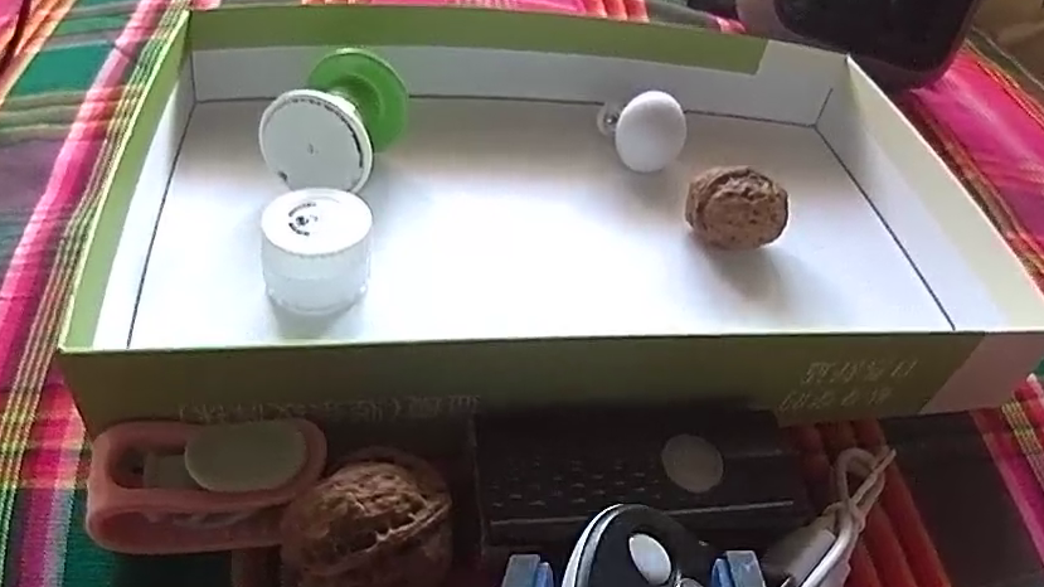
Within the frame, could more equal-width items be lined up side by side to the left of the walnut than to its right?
yes
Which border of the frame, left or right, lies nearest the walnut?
right
